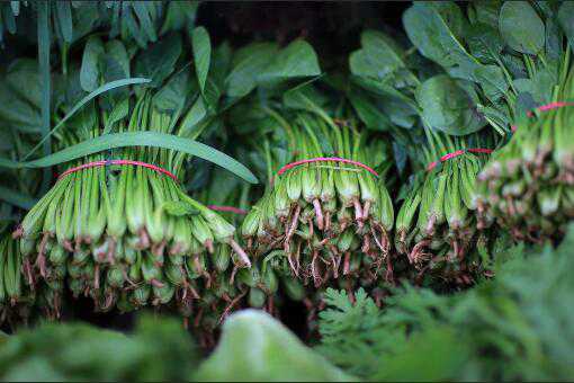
From the lens, the bundle of spinach seen at [132, 199] is about 54.7 centimetres away.
The distance from the camera to the spinach leaf seen at [448, 106] comes out to 59.4 centimetres.
The true width of the bundle of spinach seen at [132, 199] is 14.3 centimetres.
